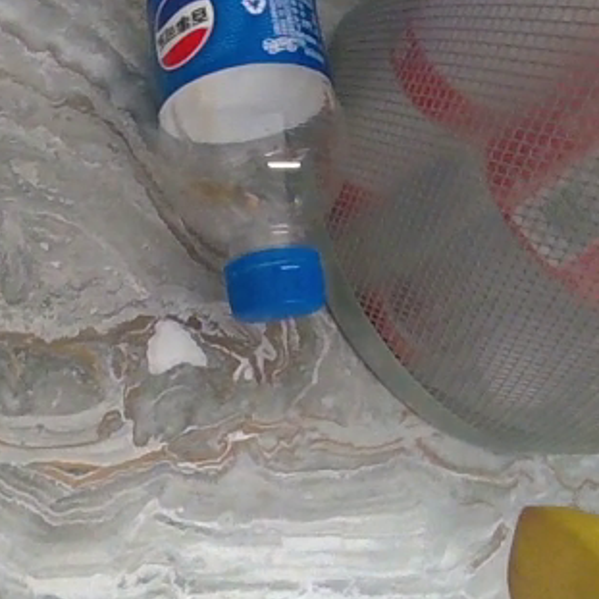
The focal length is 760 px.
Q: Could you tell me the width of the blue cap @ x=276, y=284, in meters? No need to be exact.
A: roughly 0.03m
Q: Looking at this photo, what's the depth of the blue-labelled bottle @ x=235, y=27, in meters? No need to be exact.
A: 0.23m or so.
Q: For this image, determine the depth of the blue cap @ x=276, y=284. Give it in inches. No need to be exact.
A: Somewhere near 9in.
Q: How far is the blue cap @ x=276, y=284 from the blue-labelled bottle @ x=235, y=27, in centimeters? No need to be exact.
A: It's about 8cm.
